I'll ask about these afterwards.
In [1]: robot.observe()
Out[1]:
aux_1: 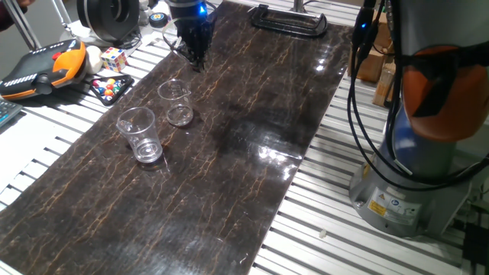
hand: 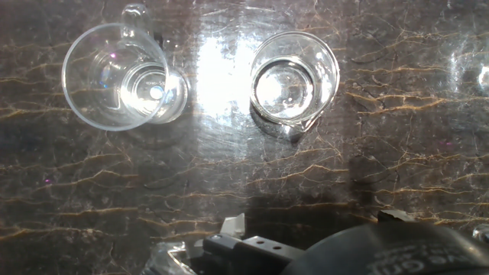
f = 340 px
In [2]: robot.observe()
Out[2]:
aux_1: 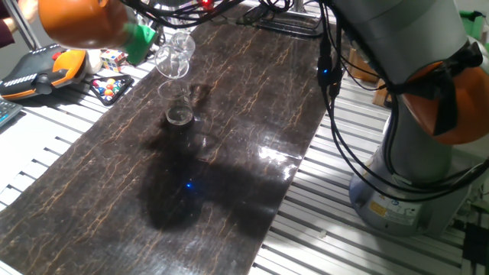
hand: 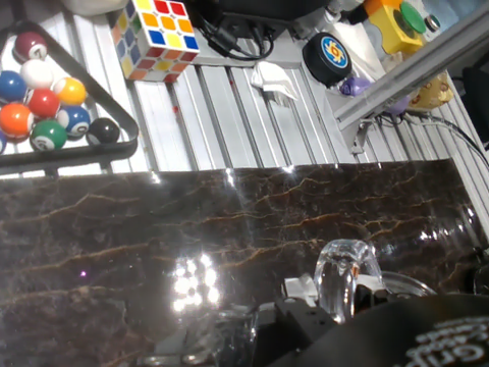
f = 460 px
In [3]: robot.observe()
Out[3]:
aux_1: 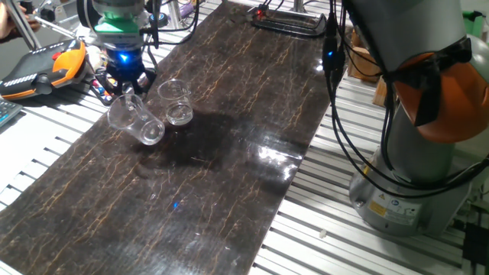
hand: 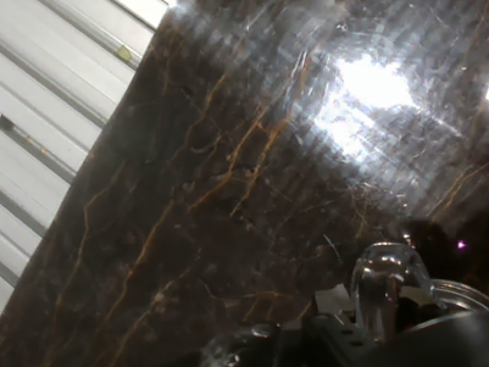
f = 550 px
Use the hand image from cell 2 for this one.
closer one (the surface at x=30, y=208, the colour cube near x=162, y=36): the surface at x=30, y=208
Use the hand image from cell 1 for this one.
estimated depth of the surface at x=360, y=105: 42.3cm
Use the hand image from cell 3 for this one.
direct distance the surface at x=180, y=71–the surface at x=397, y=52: 13.0cm
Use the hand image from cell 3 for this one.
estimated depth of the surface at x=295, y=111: 31.9cm
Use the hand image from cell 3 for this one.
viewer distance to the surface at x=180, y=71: 33.9cm
